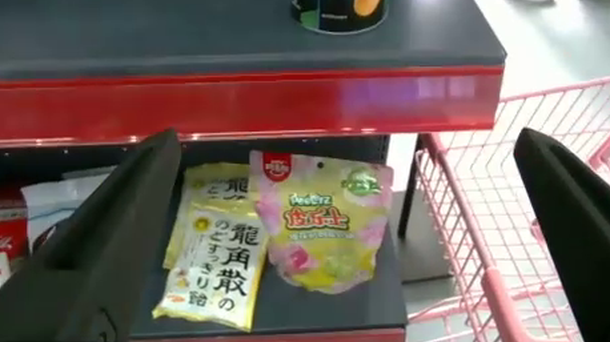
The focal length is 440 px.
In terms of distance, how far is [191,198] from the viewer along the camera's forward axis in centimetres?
68.6

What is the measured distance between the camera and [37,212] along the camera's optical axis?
0.642 m

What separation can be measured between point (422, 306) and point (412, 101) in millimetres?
966

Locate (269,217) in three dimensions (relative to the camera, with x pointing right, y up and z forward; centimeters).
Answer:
(-4.4, -5.7, 54.0)

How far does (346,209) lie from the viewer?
51.0 cm

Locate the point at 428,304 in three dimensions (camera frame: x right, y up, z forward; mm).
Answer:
(313, -340, 1119)

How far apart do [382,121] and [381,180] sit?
234 mm

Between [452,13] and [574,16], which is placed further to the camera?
[574,16]

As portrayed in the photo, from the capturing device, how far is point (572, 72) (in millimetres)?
1988

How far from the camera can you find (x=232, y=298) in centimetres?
58.5

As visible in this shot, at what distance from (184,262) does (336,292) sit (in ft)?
0.700

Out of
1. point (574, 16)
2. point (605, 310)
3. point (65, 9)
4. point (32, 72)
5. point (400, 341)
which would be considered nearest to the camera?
point (605, 310)

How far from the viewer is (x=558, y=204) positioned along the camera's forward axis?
0.102 metres

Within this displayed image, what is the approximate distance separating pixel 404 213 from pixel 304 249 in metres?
0.685

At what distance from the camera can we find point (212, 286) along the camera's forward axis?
59.1 centimetres

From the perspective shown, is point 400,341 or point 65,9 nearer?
point 65,9

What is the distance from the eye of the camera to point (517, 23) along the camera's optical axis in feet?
7.412

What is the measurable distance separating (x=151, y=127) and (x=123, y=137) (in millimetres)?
19

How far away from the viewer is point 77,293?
2.86 inches

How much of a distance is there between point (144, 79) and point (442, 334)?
1045mm

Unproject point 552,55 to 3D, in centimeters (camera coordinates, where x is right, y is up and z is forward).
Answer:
(120.1, 56.5, 208.7)

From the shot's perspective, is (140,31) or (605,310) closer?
(605,310)

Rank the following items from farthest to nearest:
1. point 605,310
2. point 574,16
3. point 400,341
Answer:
1. point 574,16
2. point 400,341
3. point 605,310
